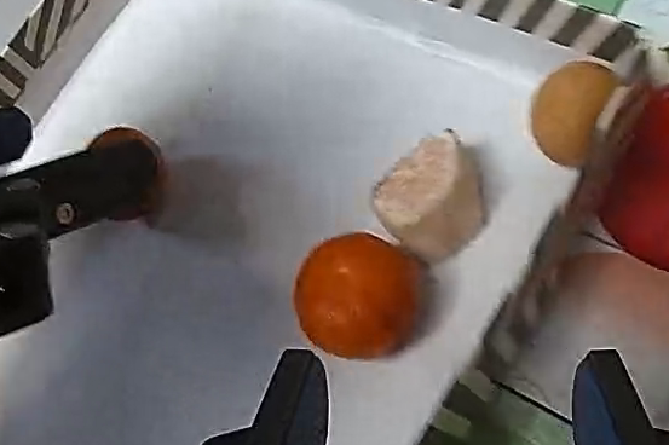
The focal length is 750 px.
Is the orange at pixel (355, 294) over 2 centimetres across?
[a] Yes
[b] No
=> a
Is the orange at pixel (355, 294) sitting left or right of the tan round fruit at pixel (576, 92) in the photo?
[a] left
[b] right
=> a
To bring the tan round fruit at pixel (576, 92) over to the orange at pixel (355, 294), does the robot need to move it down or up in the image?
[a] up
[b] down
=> b
